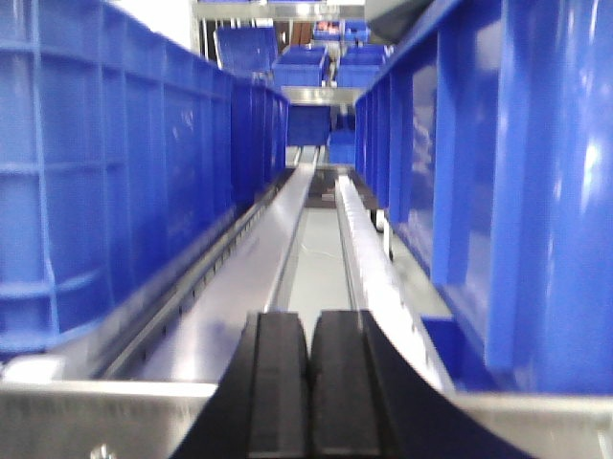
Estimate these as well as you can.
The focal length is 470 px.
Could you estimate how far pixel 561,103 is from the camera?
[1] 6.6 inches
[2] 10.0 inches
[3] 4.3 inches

[1] 6.6 inches

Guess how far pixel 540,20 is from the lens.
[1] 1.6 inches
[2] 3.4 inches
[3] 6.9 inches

[3] 6.9 inches

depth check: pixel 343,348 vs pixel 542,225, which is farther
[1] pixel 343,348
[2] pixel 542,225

[2] pixel 542,225

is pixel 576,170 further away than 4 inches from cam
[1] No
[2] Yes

[2] Yes

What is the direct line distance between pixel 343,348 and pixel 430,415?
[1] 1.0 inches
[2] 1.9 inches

[1] 1.0 inches

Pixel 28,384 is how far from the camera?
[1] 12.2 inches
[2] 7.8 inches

[2] 7.8 inches

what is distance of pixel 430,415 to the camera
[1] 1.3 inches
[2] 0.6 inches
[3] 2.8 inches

[3] 2.8 inches

